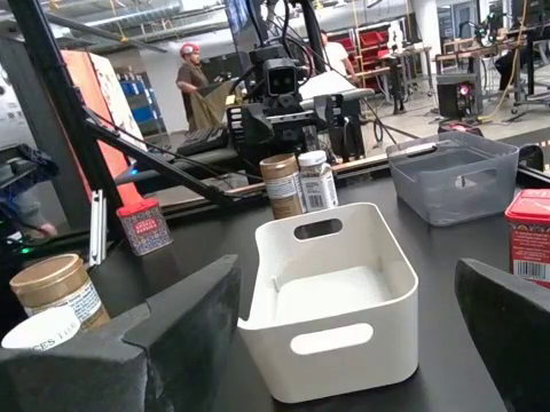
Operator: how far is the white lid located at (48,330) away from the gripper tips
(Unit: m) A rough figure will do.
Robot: 0.26 m
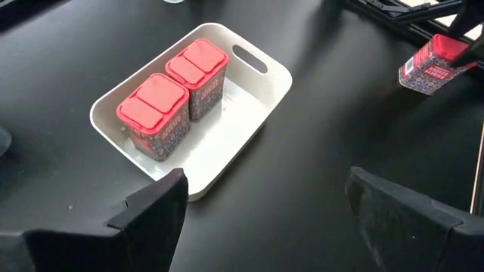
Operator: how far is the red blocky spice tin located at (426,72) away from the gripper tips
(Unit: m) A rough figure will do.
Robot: 0.44 m
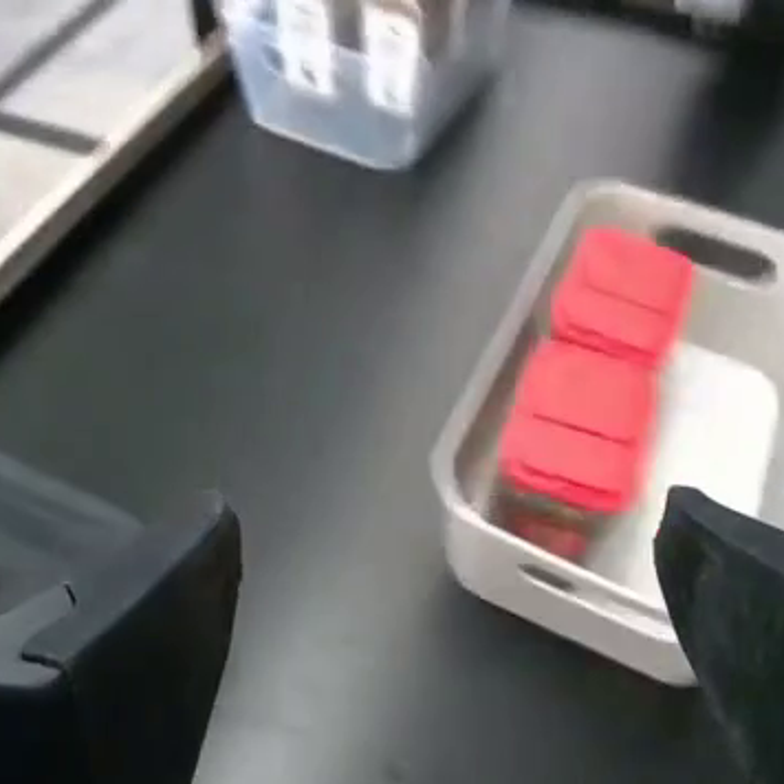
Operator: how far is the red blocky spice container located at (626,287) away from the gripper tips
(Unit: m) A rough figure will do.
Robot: 0.22 m
